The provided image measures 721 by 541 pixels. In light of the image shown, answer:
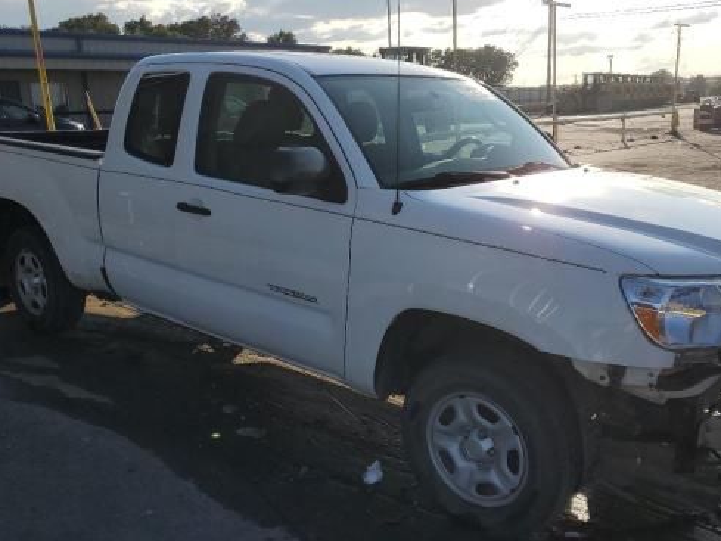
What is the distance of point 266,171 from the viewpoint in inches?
162

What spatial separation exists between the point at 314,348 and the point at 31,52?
1308 inches

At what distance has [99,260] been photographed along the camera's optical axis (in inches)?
207

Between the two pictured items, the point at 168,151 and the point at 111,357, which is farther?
the point at 111,357

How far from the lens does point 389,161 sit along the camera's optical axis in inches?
148

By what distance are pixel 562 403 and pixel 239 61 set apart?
2578 millimetres

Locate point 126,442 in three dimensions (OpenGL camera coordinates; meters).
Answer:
(-1.30, -0.96, -4.43)

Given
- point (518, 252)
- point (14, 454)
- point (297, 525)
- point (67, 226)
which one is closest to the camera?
point (518, 252)

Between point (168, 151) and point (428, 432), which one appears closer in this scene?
point (428, 432)

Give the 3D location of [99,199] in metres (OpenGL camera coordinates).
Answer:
(-1.67, 0.45, -5.16)

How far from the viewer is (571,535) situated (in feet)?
11.3

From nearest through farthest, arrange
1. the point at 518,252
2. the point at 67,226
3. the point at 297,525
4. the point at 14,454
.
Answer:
1. the point at 518,252
2. the point at 297,525
3. the point at 14,454
4. the point at 67,226

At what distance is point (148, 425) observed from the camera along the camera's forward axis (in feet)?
15.3

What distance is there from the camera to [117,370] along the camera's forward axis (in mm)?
5546

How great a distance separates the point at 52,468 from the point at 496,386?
243 cm

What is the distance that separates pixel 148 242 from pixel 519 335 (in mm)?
2648

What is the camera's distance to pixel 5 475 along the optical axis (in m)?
4.11

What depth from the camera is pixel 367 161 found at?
3.69m

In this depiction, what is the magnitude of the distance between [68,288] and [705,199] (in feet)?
14.5

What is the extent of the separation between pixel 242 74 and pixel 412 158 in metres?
1.14

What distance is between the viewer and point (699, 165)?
18.5 meters

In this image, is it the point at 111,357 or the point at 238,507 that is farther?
the point at 111,357

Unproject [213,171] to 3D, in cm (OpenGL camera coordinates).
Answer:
(-81, 54, -439)
